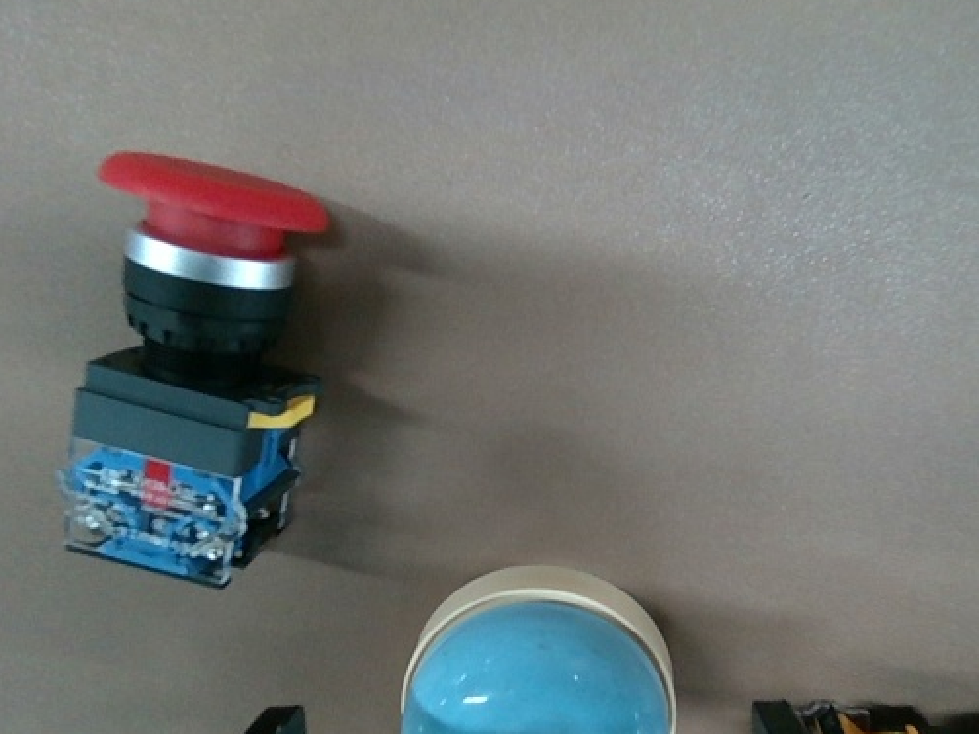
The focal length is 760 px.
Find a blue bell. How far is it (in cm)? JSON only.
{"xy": [538, 709], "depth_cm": 14.9}
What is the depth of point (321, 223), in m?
0.141
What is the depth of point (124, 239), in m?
0.161
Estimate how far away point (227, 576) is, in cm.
14.9
